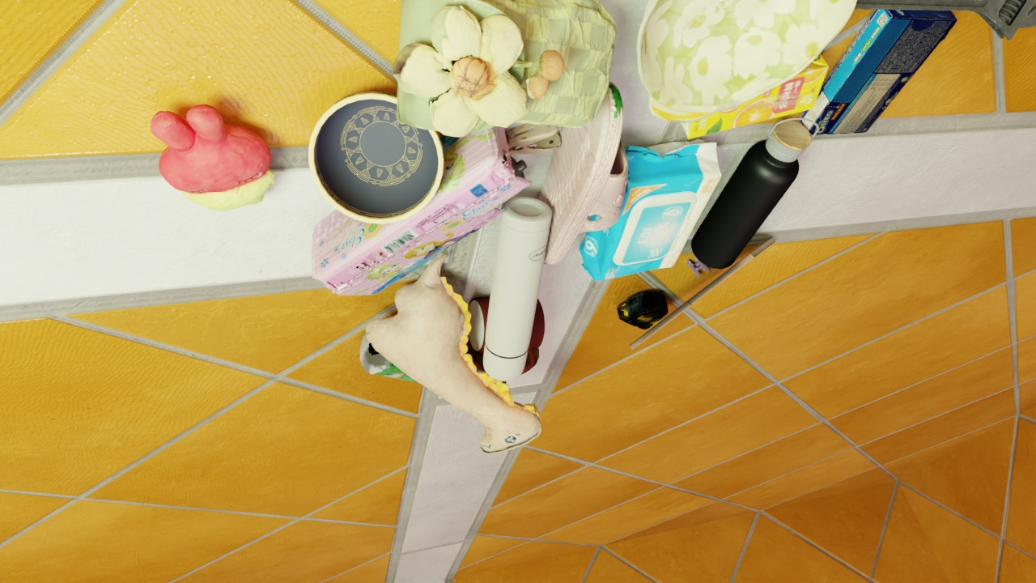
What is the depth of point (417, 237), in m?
0.686
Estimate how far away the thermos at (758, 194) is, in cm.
86.3
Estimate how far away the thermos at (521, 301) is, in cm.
82.0
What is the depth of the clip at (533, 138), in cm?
71.4
